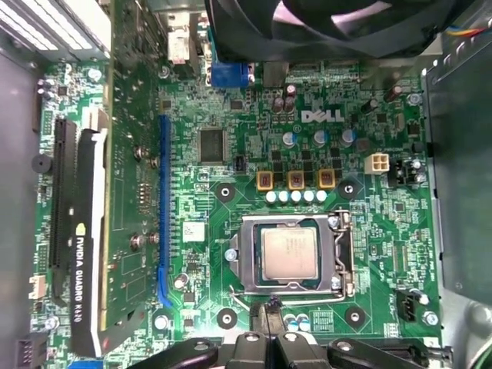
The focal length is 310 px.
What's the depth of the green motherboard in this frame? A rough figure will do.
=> Roughly 7 in from the viewpoint.
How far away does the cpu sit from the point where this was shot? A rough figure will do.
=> The cpu sits about 7 in away.
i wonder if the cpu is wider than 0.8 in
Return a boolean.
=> true
